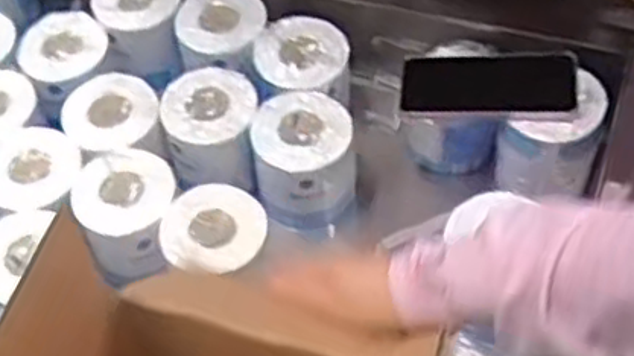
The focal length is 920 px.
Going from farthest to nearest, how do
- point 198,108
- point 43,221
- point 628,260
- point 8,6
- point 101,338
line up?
point 8,6, point 198,108, point 43,221, point 101,338, point 628,260

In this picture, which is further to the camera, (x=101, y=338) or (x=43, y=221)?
(x=43, y=221)

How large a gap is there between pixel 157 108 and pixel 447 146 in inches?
12.60

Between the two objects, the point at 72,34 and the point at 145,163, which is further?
the point at 72,34

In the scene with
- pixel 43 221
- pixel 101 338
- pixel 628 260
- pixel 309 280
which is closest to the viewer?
pixel 628 260

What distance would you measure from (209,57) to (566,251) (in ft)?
1.92

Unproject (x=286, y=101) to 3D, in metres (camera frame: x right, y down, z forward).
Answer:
(-0.032, -0.079, 0.943)

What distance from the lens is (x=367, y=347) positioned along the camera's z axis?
54.5 cm

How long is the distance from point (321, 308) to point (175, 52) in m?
0.52

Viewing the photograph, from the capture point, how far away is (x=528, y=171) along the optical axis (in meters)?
0.97

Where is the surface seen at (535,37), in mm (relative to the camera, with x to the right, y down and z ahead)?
(225, -145, 968)

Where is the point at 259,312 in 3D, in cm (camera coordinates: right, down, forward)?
(-3.6, 8.3, 56.1)

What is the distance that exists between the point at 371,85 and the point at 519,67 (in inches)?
7.90

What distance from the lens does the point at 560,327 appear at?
505 millimetres

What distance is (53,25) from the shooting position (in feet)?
3.36

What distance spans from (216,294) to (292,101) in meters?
0.40

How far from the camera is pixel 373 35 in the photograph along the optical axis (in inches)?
41.02

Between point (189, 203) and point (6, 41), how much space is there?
32.3 centimetres

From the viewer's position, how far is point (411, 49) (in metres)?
1.04

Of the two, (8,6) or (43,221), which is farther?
(8,6)

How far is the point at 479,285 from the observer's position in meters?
0.53

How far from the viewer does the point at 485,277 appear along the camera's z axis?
0.53 meters

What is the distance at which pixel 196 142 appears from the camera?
0.91 meters
